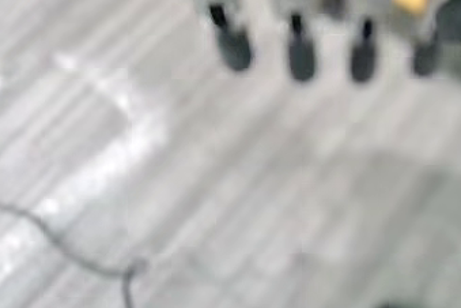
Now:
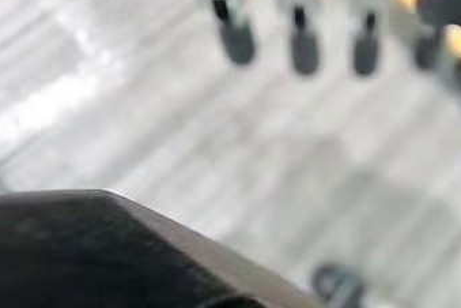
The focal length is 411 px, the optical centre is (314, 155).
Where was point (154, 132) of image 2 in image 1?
[198, 186]
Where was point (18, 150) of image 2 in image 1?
[77, 219]
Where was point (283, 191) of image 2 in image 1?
[332, 230]
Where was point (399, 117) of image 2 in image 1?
[443, 138]
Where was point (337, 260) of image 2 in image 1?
[398, 299]
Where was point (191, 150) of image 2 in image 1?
[235, 199]
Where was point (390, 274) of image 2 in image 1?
out of view
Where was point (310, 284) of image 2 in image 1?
out of view
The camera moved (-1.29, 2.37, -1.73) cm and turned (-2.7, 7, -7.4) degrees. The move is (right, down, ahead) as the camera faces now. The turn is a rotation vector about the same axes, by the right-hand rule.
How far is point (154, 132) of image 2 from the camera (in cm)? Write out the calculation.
Match in image 1: (198, 186)
Lens distortion: small
With the camera's turn undone = (198, 186) rotated by (2.7, -7, 7.4) degrees = (140, 148)
Shift in y = 148 − 132 = 16 px
Pixels from centre = 148 − 155 = -7 px
Depth = (focal length × move down − pixels from centre × move ahead) ÷ shift = (411 × 2.37 − (-7) × (-1.73)) ÷ 16 = (974.07 − 12.11) ÷ 16 = 961.96 ÷ 16 = 60.1 cm
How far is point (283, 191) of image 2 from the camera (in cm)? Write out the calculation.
Match in image 1: (332, 230)
Lens distortion: small
With the camera's turn undone = (332, 230) rotated by (2.7, -7, 7.4) degrees = (273, 209)
Shift in y = 209 − 191 = 18 px
Pixels from centre = 209 − 155 = 54 px
Depth = (focal length × move down − pixels from centre × move ahead) ÷ shift = (411 × 2.37 − 54 × (-1.73)) ÷ 18 = (974.07 − (-93.42)) ÷ 18 = 1067.49 ÷ 18 = 59.3 cm
